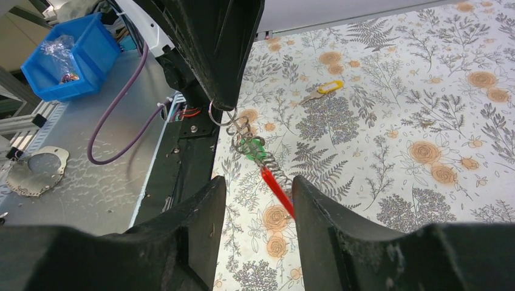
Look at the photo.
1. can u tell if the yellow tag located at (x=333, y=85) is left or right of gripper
That's right.
